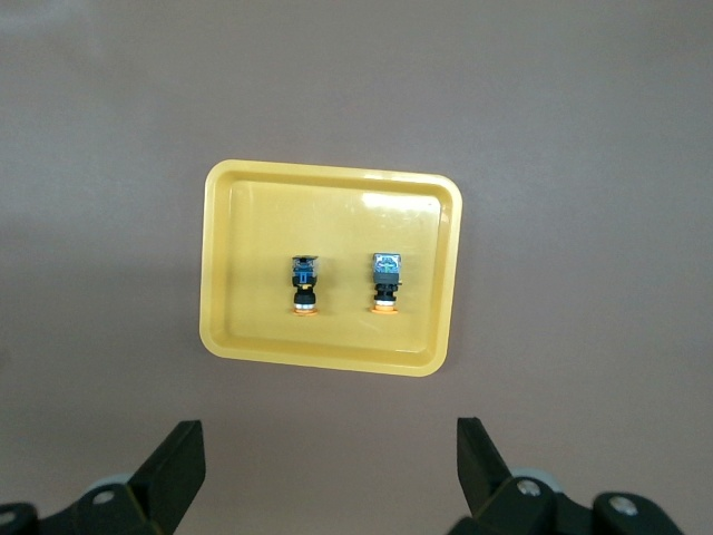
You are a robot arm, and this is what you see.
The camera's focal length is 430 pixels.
### Can you tell whether the yellow tray is broader than 70 centimetres? Answer yes or no.
no

### Depth reading at the yellow tray? A rough figure will do.
58 centimetres

